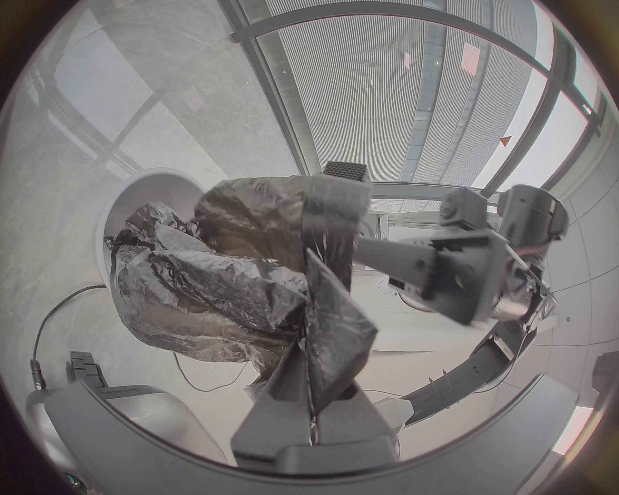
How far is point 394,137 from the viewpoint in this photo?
3.417ft

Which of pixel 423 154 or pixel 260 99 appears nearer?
pixel 260 99

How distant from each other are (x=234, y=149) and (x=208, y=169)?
190 millimetres

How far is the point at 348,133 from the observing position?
1.103 meters

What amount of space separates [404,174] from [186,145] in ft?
5.423

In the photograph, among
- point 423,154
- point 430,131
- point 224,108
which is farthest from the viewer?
point 423,154

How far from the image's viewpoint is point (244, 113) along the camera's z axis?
648mm

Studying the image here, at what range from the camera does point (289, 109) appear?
3.118 feet

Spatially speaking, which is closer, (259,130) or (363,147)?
(259,130)

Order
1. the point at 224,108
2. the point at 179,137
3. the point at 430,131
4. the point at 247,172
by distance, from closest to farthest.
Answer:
the point at 179,137, the point at 224,108, the point at 247,172, the point at 430,131

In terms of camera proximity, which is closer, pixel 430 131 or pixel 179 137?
pixel 179 137

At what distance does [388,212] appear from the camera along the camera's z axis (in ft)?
5.691

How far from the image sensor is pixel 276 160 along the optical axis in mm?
996

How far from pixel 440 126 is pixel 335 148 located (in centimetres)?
84.4

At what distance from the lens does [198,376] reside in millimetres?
438

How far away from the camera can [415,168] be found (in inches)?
50.28

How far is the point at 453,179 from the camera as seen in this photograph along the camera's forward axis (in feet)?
4.070

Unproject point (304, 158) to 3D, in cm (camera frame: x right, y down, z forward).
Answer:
(-4.9, -78.1, 134.0)

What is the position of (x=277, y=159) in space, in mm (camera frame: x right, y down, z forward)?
(-214, -587, 1013)

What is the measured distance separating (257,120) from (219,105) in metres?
0.297

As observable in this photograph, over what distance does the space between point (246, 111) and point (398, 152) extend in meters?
1.172

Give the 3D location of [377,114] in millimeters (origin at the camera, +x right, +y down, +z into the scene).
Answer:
(462, -920, 902)

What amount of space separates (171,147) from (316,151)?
47.11 inches
